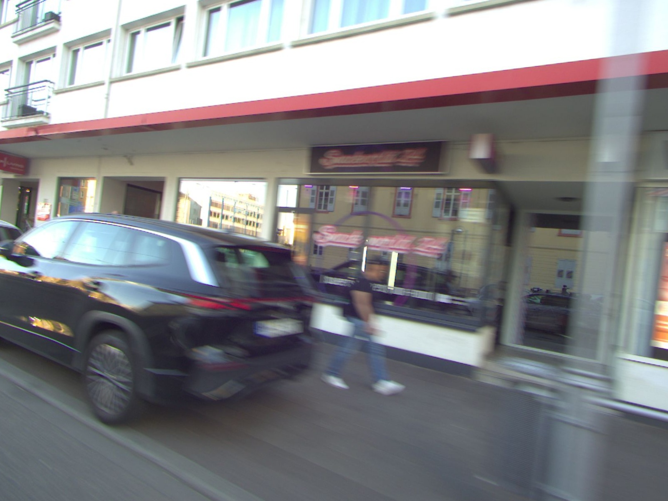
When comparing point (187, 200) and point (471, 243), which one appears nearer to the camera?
point (187, 200)

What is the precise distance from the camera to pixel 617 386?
215 inches

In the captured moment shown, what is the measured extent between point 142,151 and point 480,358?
8.51 m

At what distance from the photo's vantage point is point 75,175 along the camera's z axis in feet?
38.0

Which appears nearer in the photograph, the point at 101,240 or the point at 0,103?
the point at 101,240

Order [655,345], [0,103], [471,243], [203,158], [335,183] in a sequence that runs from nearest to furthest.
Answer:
[655,345], [335,183], [203,158], [0,103], [471,243]

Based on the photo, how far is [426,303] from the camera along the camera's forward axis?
795 cm

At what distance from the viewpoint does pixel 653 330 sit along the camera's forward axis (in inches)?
195

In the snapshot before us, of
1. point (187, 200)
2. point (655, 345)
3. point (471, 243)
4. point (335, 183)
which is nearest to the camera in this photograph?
point (655, 345)

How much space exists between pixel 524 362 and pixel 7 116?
17.3m

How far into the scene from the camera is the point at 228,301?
9.86ft

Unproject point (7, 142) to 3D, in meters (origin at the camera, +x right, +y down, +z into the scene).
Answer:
(-9.92, -3.14, 12.31)

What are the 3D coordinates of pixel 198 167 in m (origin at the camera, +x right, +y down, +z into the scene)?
(-3.00, -1.77, 9.10)

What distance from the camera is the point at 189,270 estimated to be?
10.1 feet

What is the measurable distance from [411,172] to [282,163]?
268 cm

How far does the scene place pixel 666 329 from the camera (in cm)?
493

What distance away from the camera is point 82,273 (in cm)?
365

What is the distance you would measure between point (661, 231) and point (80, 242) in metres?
6.52

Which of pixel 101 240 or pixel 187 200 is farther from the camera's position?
pixel 187 200

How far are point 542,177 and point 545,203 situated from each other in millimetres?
1554

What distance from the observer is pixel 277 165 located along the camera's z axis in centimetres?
798

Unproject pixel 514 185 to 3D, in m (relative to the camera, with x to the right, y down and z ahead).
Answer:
(2.62, -0.90, 6.11)

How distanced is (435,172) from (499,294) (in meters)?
3.11
